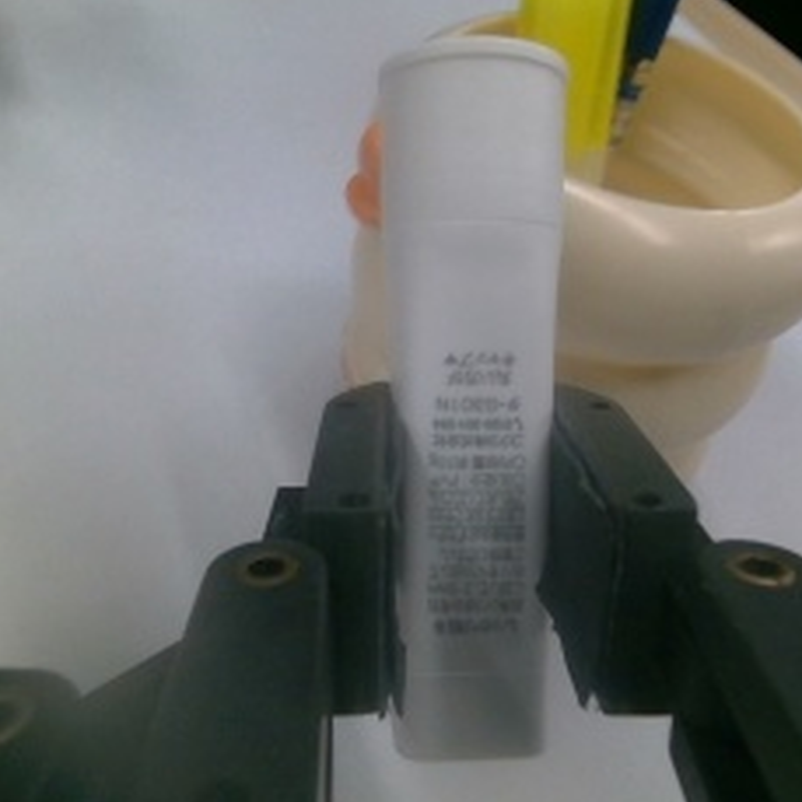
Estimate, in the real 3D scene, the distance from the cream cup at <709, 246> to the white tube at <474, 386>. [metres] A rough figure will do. 0.07 metres
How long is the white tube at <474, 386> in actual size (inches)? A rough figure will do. 3 inches
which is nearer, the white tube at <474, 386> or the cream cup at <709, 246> the white tube
